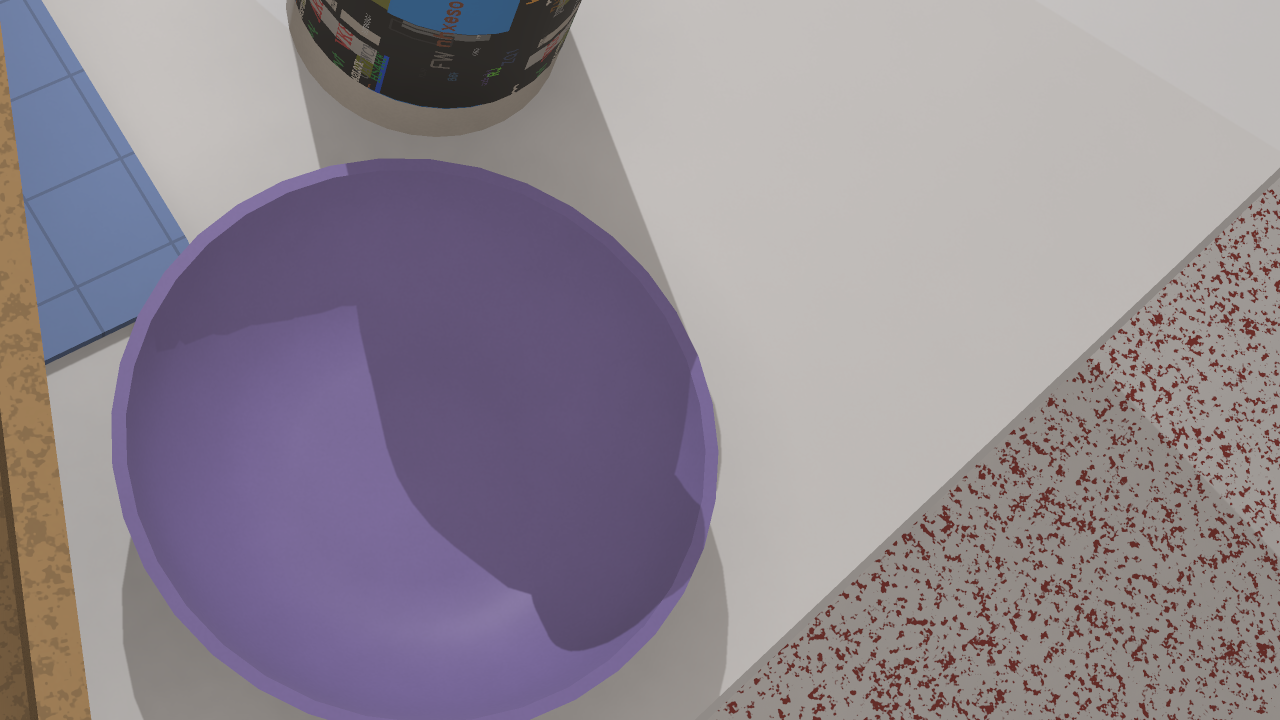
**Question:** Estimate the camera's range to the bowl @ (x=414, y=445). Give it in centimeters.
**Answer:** Approx. 49 cm

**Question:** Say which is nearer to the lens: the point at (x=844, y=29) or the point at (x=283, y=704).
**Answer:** The point at (x=283, y=704)

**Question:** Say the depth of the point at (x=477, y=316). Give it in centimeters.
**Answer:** Approx. 50 cm

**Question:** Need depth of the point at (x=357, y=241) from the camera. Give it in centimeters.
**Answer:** Approx. 49 cm

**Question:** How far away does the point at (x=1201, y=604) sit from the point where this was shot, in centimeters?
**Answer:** Approx. 147 cm

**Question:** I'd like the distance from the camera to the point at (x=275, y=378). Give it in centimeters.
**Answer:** Approx. 49 cm

